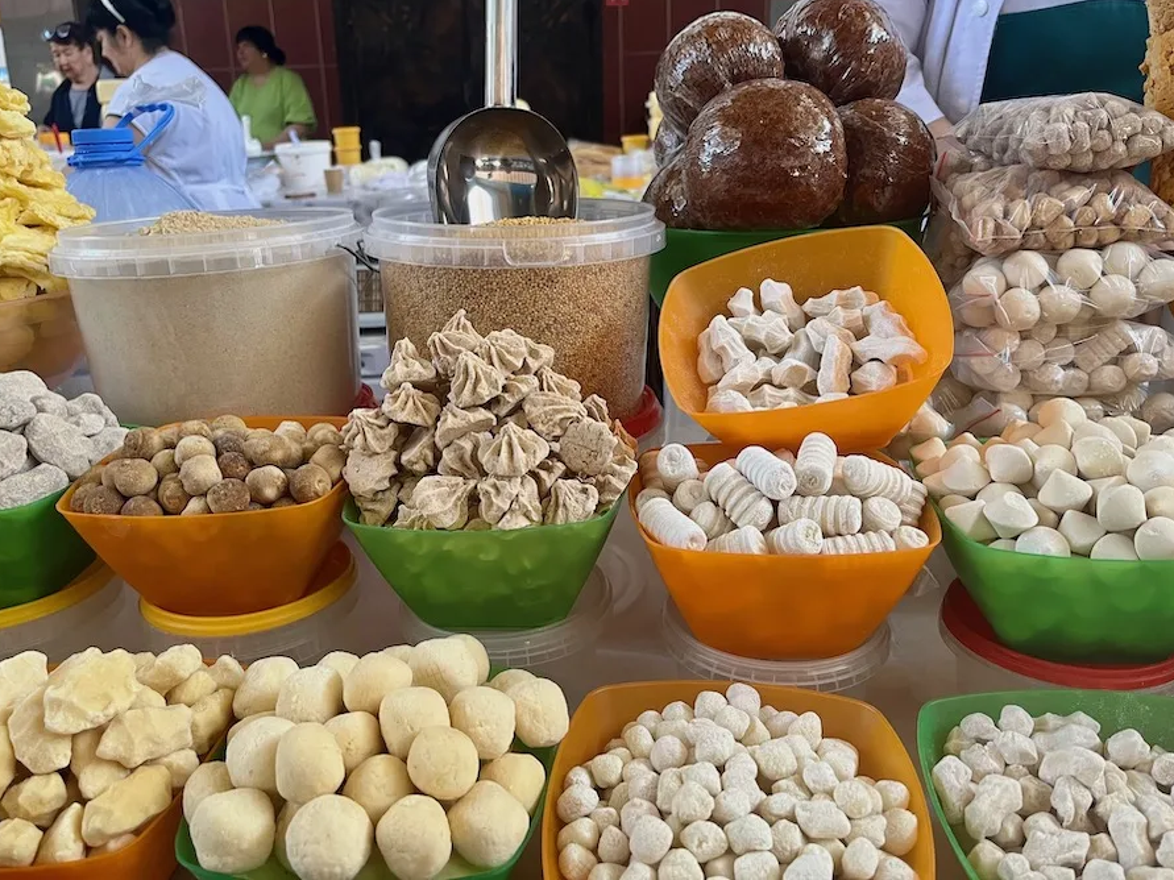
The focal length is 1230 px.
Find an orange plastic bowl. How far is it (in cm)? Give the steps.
Position in the image: (784, 589)
Opposite edges: (663, 578), (900, 597)
Span in pixels = sqrt((900 - 663)**2 + (597 - 578)**2) = 238 px
Actual span ~ 12.2 cm
Depth = focal length * actual span / span in pixels = 1230 * 12.2 / 238 = 63.1 cm
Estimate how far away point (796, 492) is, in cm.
64.9
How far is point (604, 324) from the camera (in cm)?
79.7
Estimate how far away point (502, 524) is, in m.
0.635
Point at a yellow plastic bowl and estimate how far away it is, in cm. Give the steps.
Position in the image: (810, 279)
Opposite edges: (660, 353), (948, 314)
Span in pixels = sqrt((948 - 660)**2 + (353 - 314)**2) = 291 px
Actual span ~ 18.8 cm
Depth = focal length * actual span / span in pixels = 1230 * 18.8 / 291 = 79.5 cm
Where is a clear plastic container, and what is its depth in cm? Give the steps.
Position in the image: (219, 316)
Opposite edges: (77, 311), (356, 319)
Span in pixels = sqrt((356 - 77)**2 + (319 - 311)**2) = 279 px
Actual span ~ 18.1 cm
Depth = focal length * actual span / span in pixels = 1230 * 18.1 / 279 = 79.8 cm
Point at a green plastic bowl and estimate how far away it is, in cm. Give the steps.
Position in the image: (488, 569)
Opposite edges: (377, 569), (590, 572)
Span in pixels = sqrt((590 - 377)**2 + (572 - 569)**2) = 213 px
Actual span ~ 11.4 cm
Depth = focal length * actual span / span in pixels = 1230 * 11.4 / 213 = 65.8 cm
